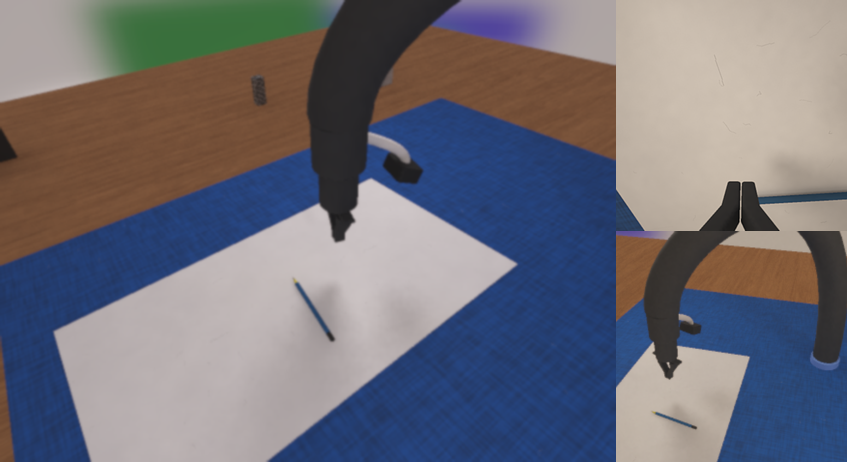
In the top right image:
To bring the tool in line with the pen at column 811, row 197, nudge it right.
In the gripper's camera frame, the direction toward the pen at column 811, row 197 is down.
